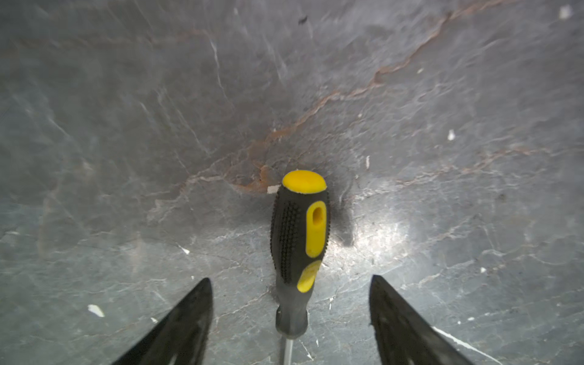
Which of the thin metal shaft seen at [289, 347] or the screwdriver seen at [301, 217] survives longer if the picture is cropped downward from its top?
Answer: The thin metal shaft.
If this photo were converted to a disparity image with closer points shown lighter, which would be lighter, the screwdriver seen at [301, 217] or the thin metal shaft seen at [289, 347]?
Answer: The screwdriver.
